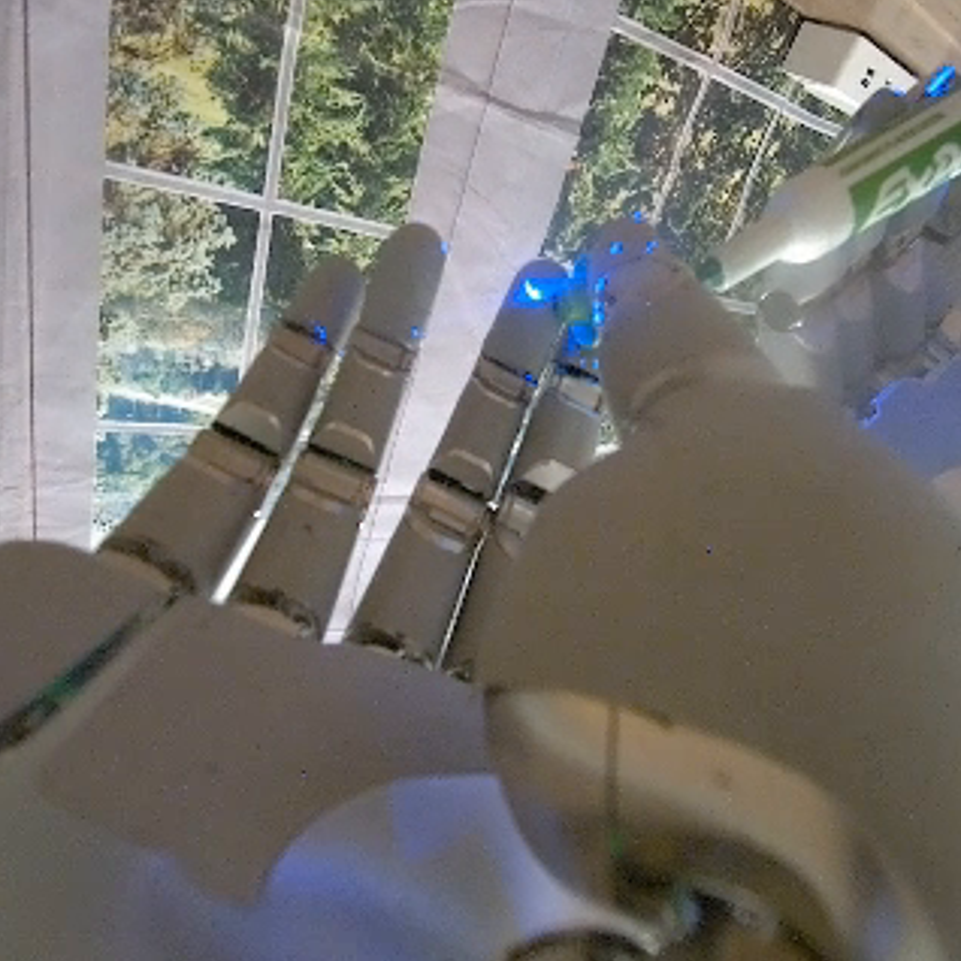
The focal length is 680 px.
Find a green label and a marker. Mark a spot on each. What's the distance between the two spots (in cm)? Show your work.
Green label: pixel (959, 143), depth ≈ 15.0 cm
Marker: pixel (832, 200), depth ≈ 14.9 cm
Gap in the image plane ≈ 3.1 cm
Depth gap = 15.0 − 14.9 = 0.1 cm
Straight-line distance = √(gap in the image plane² + depth gap²) = √(3.1² + 0.1²) = 3.1 cm
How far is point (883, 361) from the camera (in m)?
0.22
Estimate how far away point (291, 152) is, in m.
0.51
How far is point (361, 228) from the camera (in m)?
0.57
